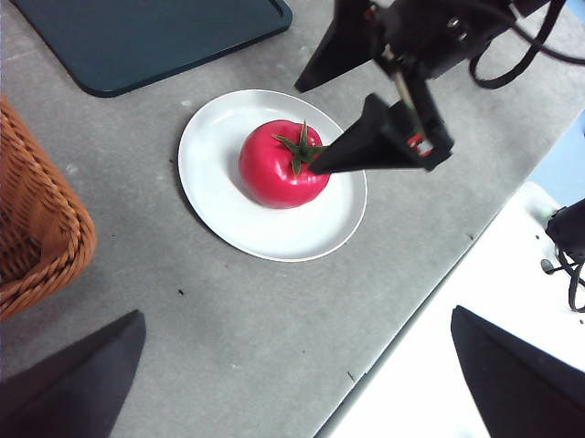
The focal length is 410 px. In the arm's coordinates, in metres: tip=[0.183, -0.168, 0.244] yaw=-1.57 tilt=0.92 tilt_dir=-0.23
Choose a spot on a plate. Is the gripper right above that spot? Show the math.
Plate: at (229, 210)
Where the gripper would land: (212, 407)
Offset right in the picture ≈ -0.003 m
Offset up in the picture ≈ 0.162 m
Picture right, in the arm's axes = (cos(yaw), sin(yaw)) = (cos(-1.57), sin(-1.57)) = (0.001, -1.000)
Picture up, in the arm's axes = (-sin(yaw), cos(yaw)) = (1.000, 0.001)
Move = offset right × picture right + offset up × picture up = -0.003 × (0.001, -1.000) + 0.162 × (1.000, 0.001) = (0.162, 0.003) m
Target = tip + move = (0.183, -0.168) + (0.162, 0.003) = (0.345, -0.165) m
Length of the move = √(0.162² + 0.003²) = 0.162 m
Lined up (within 0.02 m)? 0.162 ≥ 0.02, so no
